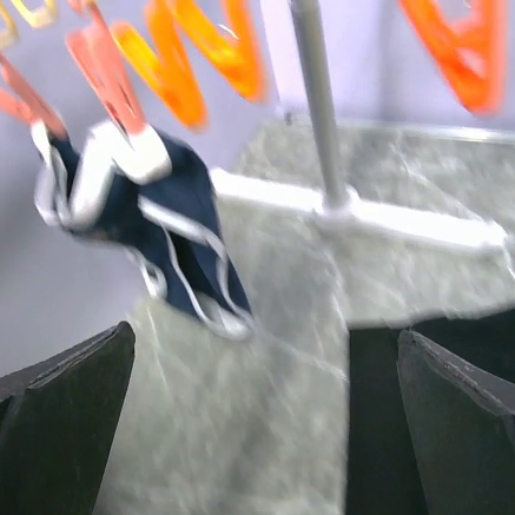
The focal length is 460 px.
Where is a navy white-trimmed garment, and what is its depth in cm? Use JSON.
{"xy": [136, 193], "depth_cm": 29.7}
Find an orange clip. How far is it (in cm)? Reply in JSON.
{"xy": [468, 44], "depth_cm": 15.8}
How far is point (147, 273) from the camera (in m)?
0.43
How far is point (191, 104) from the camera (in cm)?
24.3
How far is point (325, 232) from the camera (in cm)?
55.3
